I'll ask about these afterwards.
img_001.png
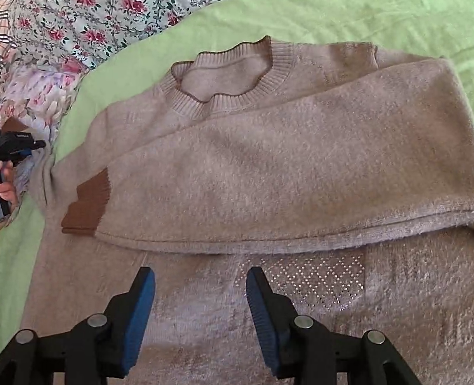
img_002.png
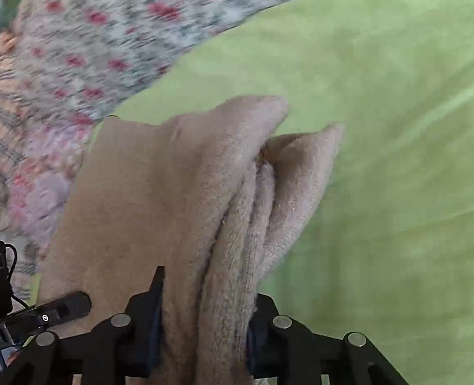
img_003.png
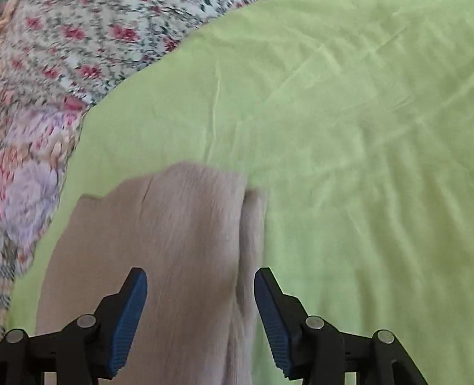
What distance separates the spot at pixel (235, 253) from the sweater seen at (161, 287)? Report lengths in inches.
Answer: 2 inches
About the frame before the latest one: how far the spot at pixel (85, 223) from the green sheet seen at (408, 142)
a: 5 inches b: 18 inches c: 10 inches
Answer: c
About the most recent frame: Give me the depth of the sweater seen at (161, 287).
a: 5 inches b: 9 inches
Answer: a
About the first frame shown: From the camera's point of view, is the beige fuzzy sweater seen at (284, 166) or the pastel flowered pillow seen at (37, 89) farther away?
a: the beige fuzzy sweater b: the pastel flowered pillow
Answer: b
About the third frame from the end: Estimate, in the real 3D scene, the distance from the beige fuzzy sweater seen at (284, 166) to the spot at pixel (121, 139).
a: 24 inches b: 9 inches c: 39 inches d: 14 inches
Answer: b
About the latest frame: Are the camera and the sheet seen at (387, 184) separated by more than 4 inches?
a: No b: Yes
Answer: b
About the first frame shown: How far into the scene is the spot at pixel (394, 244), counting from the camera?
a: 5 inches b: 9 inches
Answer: a
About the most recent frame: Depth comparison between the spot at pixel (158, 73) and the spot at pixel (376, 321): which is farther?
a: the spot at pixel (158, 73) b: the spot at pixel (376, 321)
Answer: a
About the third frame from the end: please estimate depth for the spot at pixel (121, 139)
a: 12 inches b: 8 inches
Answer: a
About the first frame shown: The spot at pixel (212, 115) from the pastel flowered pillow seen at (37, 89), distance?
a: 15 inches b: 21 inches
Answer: b
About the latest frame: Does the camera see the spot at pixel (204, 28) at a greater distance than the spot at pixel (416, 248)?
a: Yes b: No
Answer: a
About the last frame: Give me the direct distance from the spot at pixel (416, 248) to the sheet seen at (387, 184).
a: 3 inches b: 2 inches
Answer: b
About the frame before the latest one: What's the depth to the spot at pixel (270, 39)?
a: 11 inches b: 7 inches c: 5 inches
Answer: a
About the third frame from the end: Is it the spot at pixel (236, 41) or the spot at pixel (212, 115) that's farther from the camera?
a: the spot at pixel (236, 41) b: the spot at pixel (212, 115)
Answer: a
